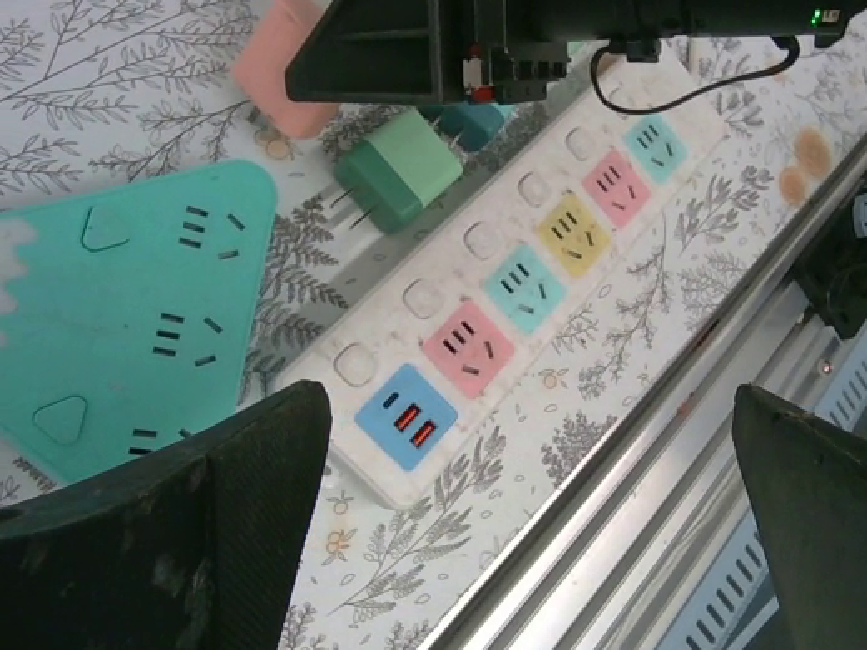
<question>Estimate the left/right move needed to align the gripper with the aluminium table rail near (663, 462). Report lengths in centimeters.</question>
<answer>Around 7.9 cm right.</answer>
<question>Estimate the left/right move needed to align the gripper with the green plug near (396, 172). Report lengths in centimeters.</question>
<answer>Around 6.1 cm left.</answer>
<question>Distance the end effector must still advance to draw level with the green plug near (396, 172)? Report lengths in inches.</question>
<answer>Close to 6.2 in.</answer>
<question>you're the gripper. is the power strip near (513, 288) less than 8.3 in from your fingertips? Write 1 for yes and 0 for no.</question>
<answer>1</answer>
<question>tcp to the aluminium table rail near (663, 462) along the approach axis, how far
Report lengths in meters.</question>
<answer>Approx. 0.096 m.</answer>
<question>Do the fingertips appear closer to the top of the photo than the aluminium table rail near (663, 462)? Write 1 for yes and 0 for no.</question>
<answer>1.</answer>
